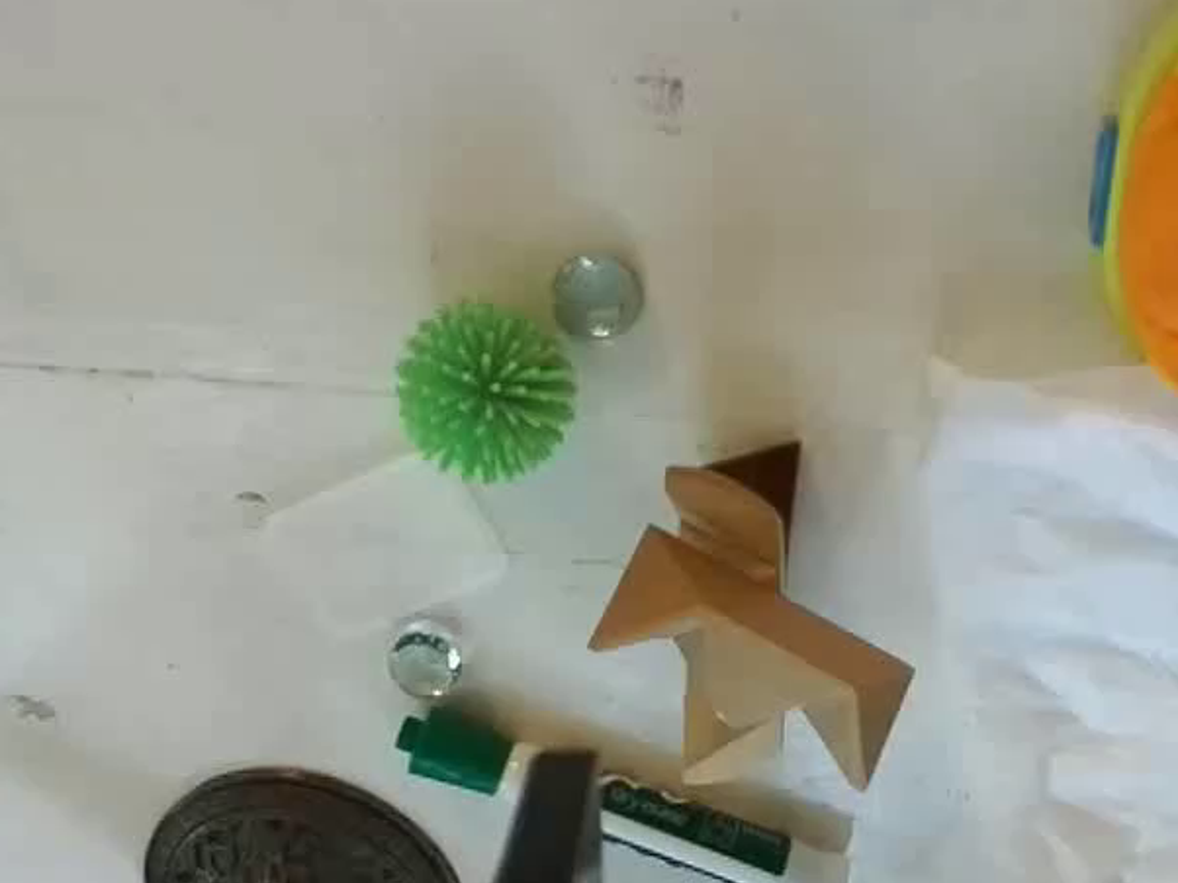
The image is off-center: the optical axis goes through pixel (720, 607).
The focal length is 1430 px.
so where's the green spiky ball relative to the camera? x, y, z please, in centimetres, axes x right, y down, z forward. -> (-5.0, -5.2, 29.7)
